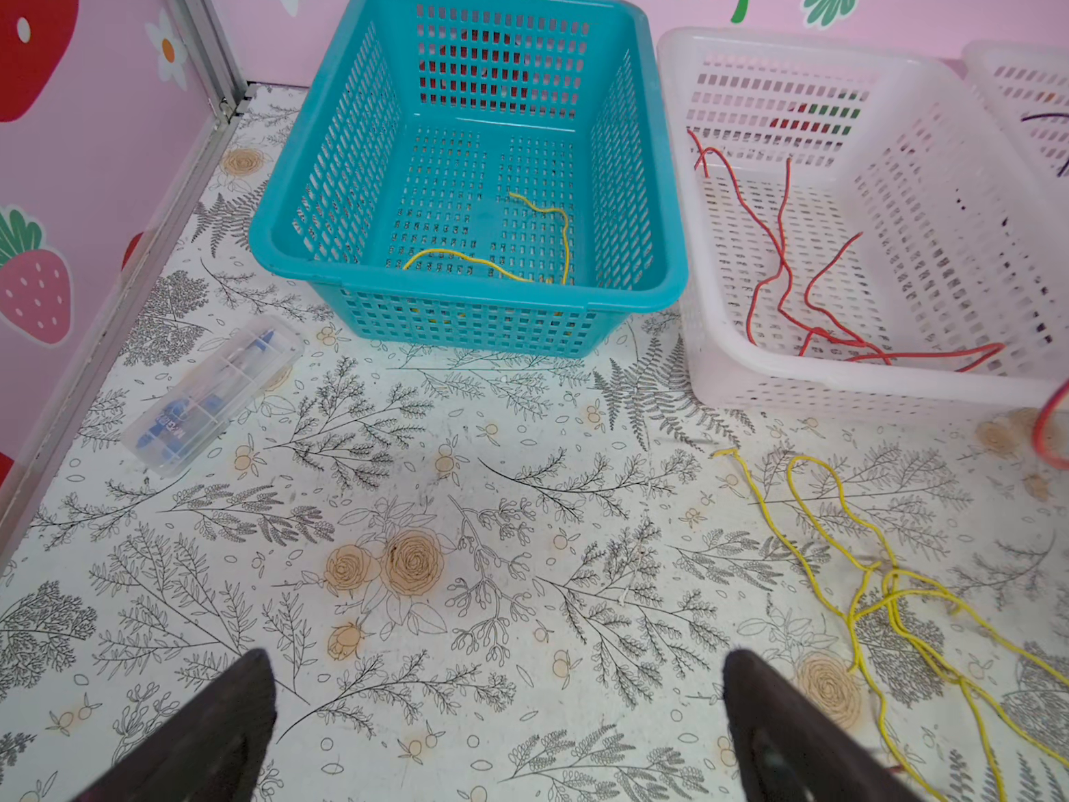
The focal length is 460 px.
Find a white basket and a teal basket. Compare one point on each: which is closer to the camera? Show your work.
White basket: pixel (970, 264), depth ≈ 35.6 cm
Teal basket: pixel (487, 90), depth ≈ 47.8 cm
Compare the depths: 35.6 < 47.8
Answer: white basket
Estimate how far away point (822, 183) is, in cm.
48.2
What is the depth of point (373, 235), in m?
0.407
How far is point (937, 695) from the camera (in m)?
0.276
